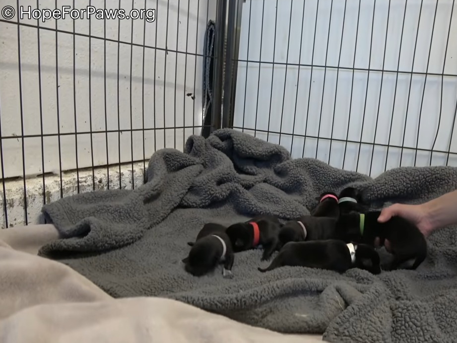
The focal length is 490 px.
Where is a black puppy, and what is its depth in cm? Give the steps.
Location: (327, 256)
Edges: (257, 268), (379, 257)
Size in the image = sqrt((379 - 257)^2 + (268 - 257)^2) = 122 px
Physical size: about 20.0 cm
Distance from the camera = focal length * physical size / size in the image = 490 * 20.0 / 122 = 80.3 cm
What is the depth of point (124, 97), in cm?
105.2
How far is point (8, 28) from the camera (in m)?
0.825
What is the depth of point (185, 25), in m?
1.186
